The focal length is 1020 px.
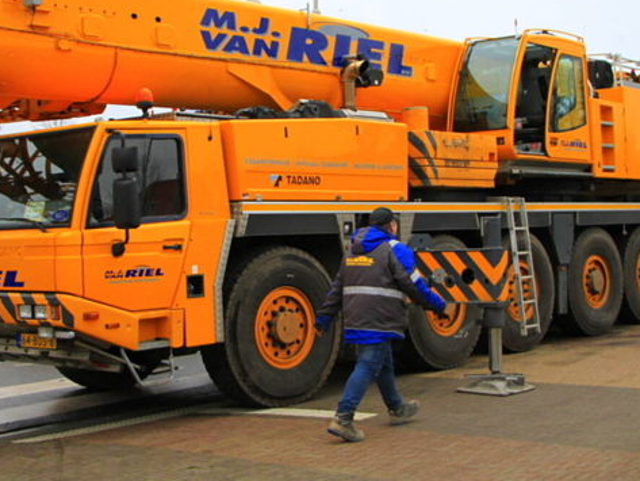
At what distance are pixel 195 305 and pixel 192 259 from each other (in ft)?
1.20

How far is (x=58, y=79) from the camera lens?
8443mm

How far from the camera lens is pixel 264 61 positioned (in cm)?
988

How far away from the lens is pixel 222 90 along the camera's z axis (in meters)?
9.65

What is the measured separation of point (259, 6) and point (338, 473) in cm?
500

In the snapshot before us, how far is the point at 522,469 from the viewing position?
6642 mm

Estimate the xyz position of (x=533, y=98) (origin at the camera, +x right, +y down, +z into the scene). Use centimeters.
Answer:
(266, -177, 1273)

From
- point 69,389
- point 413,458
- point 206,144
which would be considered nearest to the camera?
point 413,458

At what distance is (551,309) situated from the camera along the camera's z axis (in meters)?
12.8

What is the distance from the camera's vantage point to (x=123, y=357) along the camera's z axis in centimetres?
779

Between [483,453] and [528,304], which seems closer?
[483,453]

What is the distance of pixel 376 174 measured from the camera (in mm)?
9895

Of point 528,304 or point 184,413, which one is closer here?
point 184,413

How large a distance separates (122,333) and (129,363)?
10.3 inches

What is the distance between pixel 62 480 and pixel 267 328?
254 cm

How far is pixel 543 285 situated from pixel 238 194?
5.28 metres

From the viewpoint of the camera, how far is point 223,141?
870cm

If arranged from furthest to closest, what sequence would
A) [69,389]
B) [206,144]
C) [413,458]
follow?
[69,389] > [206,144] > [413,458]

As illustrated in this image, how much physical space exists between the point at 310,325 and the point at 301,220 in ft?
3.10

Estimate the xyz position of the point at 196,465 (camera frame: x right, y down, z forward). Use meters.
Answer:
(-0.83, 1.51, 6.98)

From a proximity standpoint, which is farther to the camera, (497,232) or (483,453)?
(497,232)

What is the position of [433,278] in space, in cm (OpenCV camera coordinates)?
(103, 34, 937)

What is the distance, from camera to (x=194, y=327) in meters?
8.13
